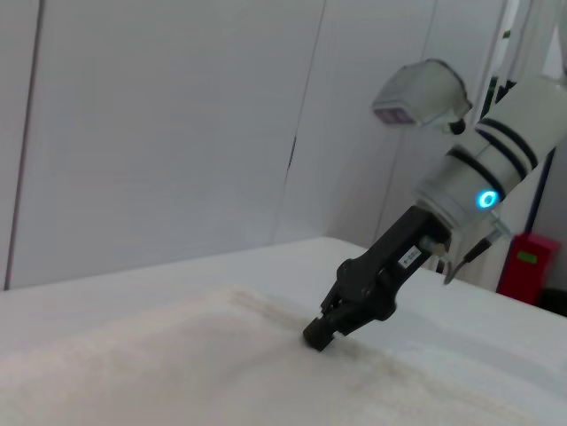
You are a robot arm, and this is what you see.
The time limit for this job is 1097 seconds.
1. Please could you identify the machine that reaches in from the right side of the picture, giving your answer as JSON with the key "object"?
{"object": "robot arm"}
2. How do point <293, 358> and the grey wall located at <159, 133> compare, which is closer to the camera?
point <293, 358>
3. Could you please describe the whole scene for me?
A pale robot arm with a black gripper reaches down from the right towards a soft, cream-coloured material on a white surface. A blue ring of light glows on the arm, and a red object stands behind it at the right. The background is a plain, pale wall.
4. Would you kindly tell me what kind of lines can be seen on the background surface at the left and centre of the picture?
It has thin, dark, roughly vertical lines that look like seams between panels.
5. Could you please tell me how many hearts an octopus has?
An octopus has three hearts.
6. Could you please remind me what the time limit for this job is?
The time limit for this job is 1097 seconds.
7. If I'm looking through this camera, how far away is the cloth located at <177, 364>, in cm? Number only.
40.1
